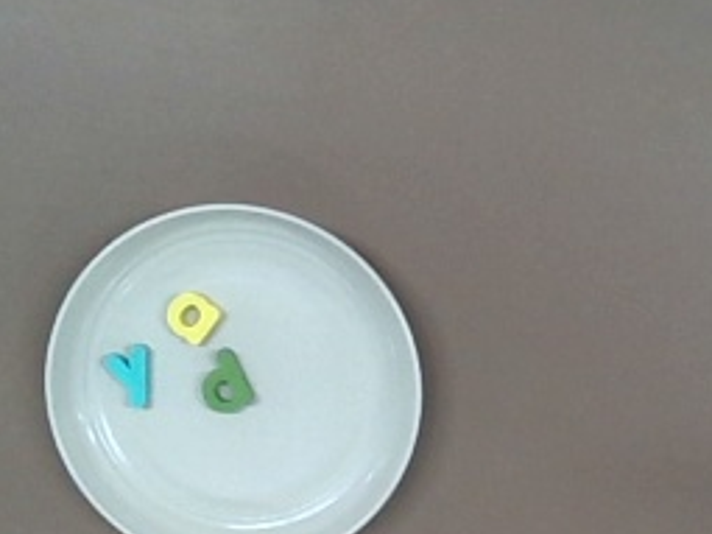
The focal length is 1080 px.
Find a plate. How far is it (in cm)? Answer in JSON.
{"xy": [241, 448], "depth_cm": 59.8}
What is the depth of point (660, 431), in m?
0.602
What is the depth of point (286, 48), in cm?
55.9
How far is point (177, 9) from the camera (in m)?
0.555
